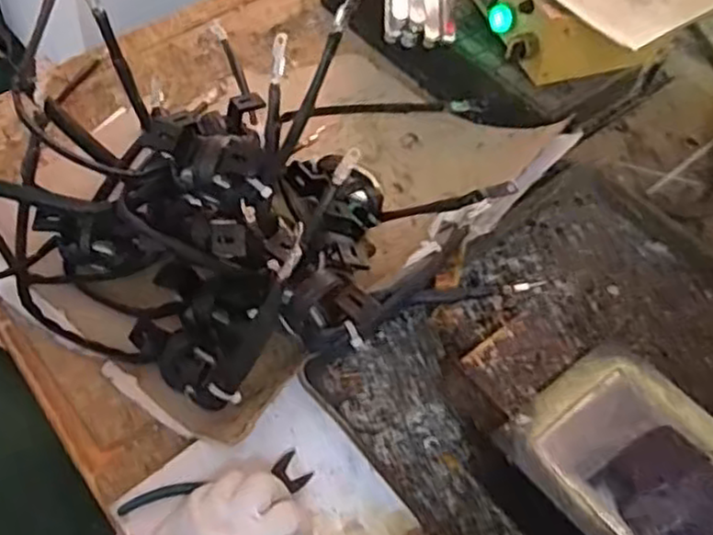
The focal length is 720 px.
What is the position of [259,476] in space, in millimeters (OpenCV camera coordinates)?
(-73, 154, 525)

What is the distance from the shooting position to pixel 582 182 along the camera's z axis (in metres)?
0.803

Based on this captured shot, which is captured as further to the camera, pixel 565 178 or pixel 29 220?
pixel 565 178

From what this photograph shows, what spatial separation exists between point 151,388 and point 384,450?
212mm

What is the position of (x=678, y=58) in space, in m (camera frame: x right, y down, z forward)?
(0.376, -0.251, 0.943)

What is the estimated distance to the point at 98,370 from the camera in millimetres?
634

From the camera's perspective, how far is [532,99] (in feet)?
2.697

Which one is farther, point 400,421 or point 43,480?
point 43,480

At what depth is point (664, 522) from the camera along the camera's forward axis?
0.532 metres

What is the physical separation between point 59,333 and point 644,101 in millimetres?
704

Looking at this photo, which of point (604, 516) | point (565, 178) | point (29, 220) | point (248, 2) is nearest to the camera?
point (604, 516)

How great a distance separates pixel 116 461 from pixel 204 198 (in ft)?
0.793

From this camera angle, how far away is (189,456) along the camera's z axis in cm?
57.5

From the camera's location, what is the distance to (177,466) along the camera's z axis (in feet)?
1.860

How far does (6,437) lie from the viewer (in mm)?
1283

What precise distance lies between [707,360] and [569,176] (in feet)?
0.723

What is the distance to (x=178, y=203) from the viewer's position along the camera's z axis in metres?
0.655

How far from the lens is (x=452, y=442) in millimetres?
617

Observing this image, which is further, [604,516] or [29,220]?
[29,220]

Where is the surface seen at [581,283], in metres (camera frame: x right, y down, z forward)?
(0.208, 0.015, 0.736)

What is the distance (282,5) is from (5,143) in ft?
1.347

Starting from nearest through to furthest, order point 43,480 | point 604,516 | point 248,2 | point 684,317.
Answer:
point 604,516 < point 684,317 < point 248,2 < point 43,480

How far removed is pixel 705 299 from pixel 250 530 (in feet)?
1.605
